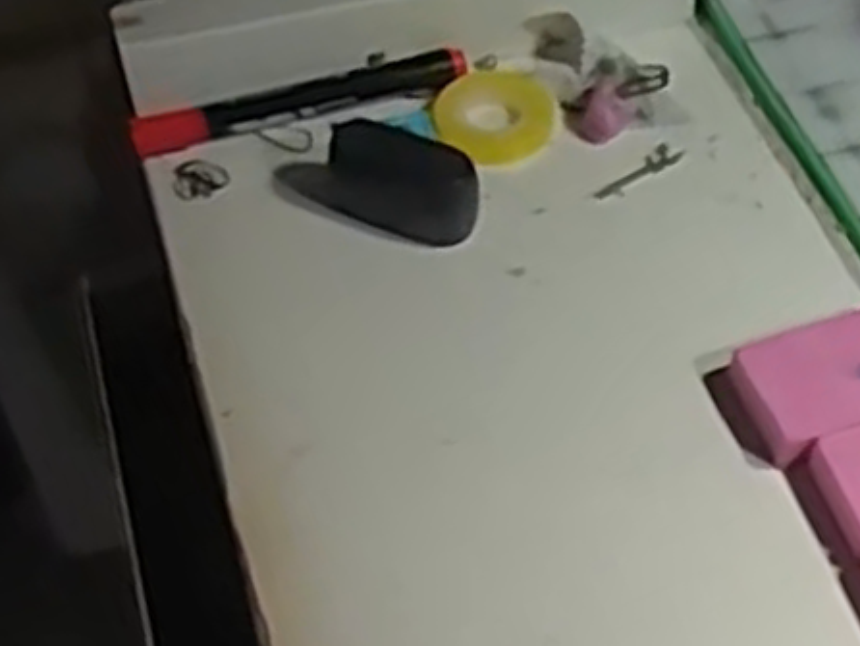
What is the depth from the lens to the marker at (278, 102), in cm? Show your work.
Edges: (131, 139), (467, 64)
Physical size across the view ~ 14.6 cm
Size in pixels = sqrt((467 - 131)**2 + (139 - 64)**2) = 344 px
Focal length ~ 1340 px
Depth = focal length * physical size / size in pixels = 1340 * 14.6 / 344 = 56.9 cm
